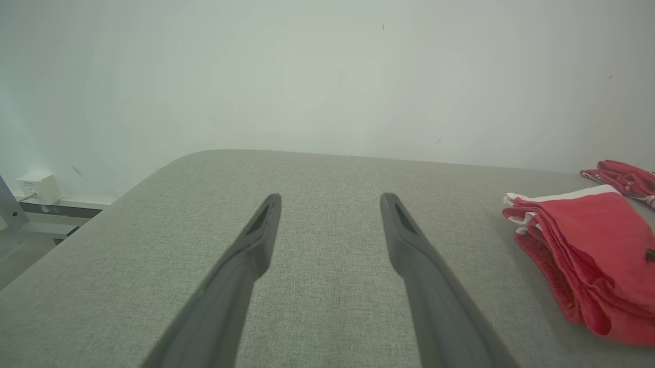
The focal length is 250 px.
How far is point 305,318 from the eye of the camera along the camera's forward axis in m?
0.206

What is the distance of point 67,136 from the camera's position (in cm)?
67.7

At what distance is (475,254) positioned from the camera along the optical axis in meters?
0.266

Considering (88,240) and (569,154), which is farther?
(569,154)

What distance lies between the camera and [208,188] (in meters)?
0.365

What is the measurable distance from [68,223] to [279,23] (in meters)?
0.862

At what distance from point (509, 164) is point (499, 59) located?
28.1cm

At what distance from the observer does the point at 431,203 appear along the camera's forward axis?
343 mm

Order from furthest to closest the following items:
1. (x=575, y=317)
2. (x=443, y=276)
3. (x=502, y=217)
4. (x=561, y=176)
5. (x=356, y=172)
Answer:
(x=561, y=176)
(x=356, y=172)
(x=502, y=217)
(x=575, y=317)
(x=443, y=276)

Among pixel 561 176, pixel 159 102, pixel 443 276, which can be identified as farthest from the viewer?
pixel 159 102

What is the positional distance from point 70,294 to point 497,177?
1.968ft

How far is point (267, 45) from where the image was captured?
0.565 meters

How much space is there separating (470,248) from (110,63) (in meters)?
0.862

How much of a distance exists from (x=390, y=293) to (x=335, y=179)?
0.209m

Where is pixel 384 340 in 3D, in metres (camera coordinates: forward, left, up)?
(0.193, -0.044, -0.116)

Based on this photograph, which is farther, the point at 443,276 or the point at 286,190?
the point at 286,190

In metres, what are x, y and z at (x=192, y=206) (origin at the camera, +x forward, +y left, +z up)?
(0.325, 0.182, -0.016)

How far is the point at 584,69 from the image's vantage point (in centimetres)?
55.9

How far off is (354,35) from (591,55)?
0.563 m

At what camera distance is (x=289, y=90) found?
609mm

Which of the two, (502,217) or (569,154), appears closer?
(502,217)

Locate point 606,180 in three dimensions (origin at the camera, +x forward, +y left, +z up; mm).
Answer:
(453, -539, 26)

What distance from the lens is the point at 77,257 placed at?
0.251 m
